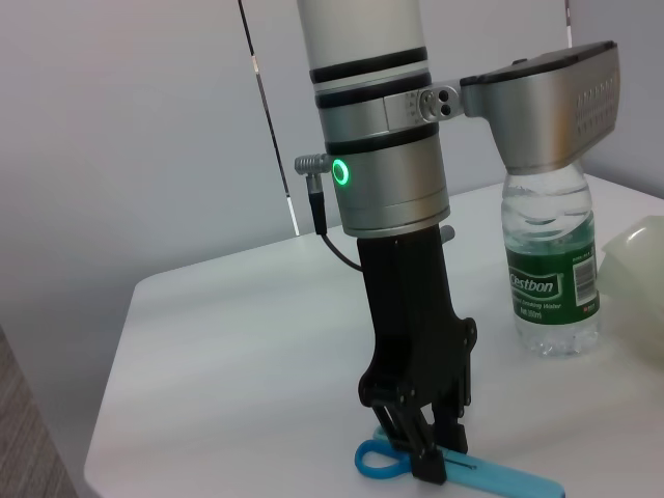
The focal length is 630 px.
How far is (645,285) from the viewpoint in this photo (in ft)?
1.545

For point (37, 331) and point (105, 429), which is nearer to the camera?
point (105, 429)

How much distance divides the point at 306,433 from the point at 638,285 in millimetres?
264

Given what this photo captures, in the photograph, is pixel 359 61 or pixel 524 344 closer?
pixel 359 61

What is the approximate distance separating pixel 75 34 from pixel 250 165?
9.85 inches

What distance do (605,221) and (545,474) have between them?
1.290 ft

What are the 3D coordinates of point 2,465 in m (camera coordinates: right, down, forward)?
(-0.532, 0.340, 1.001)

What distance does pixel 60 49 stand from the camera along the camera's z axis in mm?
737

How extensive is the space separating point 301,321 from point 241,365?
81mm

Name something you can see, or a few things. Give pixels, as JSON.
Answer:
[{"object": "clear plastic bottle", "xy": [546, 266]}]

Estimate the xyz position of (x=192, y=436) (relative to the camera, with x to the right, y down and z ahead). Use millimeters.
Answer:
(-107, 135, 460)

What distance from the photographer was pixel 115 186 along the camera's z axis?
0.801 m

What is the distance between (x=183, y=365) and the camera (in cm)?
56.8

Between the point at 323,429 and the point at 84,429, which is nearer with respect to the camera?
the point at 323,429

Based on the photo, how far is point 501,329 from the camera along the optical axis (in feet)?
1.672

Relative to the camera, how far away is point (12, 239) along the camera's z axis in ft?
2.623

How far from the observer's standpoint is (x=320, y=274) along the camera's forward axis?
0.700 m

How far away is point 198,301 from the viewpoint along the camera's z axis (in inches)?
27.66
